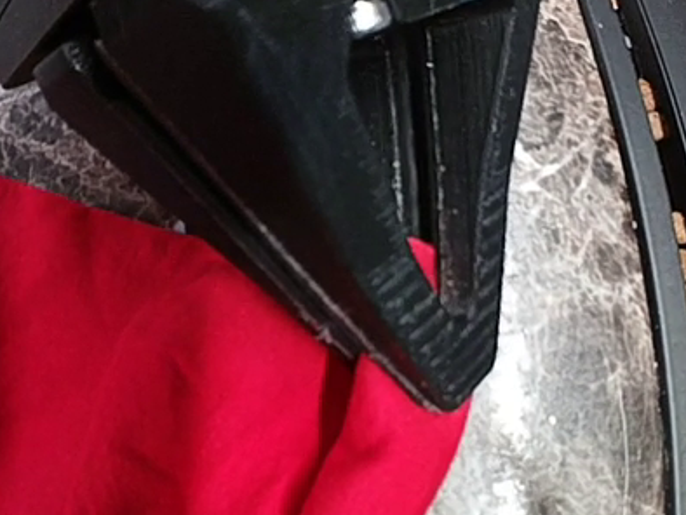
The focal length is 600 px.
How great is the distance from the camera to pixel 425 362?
0.279 feet

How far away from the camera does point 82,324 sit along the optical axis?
10.9 cm

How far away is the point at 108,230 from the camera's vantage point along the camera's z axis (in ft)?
0.376

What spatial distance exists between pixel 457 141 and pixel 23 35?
60mm

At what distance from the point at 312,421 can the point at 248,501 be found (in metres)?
0.018

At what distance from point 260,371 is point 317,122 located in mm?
56

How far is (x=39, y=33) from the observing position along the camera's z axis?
6.0 cm

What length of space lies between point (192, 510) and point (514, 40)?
91mm

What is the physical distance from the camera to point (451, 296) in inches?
3.46

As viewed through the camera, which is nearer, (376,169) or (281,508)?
(376,169)

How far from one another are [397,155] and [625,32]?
9.6 cm

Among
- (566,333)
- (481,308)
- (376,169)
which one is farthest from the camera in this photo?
(566,333)

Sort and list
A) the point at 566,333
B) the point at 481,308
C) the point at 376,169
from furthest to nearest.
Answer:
1. the point at 566,333
2. the point at 481,308
3. the point at 376,169

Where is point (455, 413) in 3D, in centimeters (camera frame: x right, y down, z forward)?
(1.9, 2.6, 9.7)

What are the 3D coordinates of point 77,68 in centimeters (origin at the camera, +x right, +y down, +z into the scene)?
(-3.1, -2.2, 6.3)

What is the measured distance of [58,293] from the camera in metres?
0.111

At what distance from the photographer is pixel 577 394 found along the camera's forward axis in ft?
0.361

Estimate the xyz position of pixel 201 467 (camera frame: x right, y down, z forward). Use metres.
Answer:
(-0.024, 0.036, 0.096)

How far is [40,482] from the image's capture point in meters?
0.098

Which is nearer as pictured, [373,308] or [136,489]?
[373,308]

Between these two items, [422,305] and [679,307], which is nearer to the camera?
[422,305]

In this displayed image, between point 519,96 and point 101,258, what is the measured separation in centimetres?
8.3

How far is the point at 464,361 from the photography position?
0.092 m
